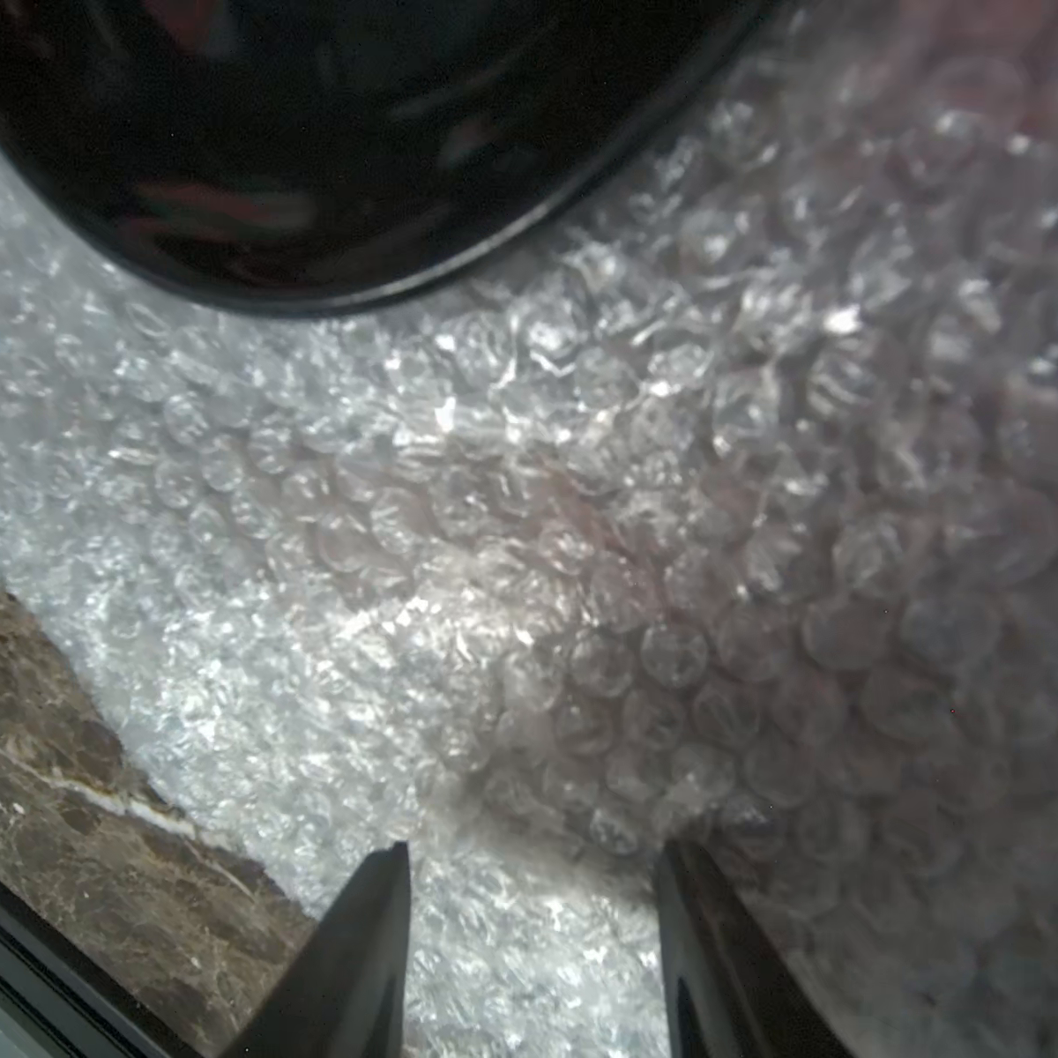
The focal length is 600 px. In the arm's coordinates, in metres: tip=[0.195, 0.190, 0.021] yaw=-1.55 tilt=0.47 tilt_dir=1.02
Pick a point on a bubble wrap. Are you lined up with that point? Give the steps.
Bubble wrap: at (830, 526)
Where the gripper would land: (549, 844)
Gap right in the picture ≈ 0.038 m
Gap up in the picture ≈ 0.056 m
Picture right, in the arm's axes = (cos(yaw), sin(yaw)) = (cos(-1.55), sin(-1.55)) = (0.021, -1.000)
Picture up, in the arm's axes = (-sin(yaw), cos(yaw)) = (1.000, 0.021)
Move = gap right × picture right + gap up × picture up = 0.038 × (0.021, -1.000) + 0.056 × (1.000, 0.021) = (0.057, -0.037) m
New position = tip + move = (0.195, 0.190) + (0.057, -0.037) = (0.252, 0.153) m
Length of the move = √(0.057² + (-0.037)²) = 0.068 m
Lined up (within 0.02 m)? 0.068 ≥ 0.02, so no
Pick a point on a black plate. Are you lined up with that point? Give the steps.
Black plate: at (130, 97)
Where the gripper would land: (549, 844)
Gap right in the picture ≈ -0.062 m
Gap up in the picture ≈ 0.111 m
Picture right, in the arm's axes = (cos(yaw), sin(yaw)) = (cos(-1.55), sin(-1.55)) = (0.021, -1.000)
Picture up, in the arm's axes = (-sin(yaw), cos(yaw)) = (1.000, 0.021)
Move = gap right × picture right + gap up × picture up = -0.062 × (0.021, -1.000) + 0.111 × (1.000, 0.021) = (0.110, 0.064) m
New position = tip + move = (0.195, 0.190) + (0.110, 0.064) = (0.305, 0.254) m
Length of the move = √(0.110² + 0.064²) = 0.127 m
Lined up (within 0.02 m)? 0.127 ≥ 0.02, so no
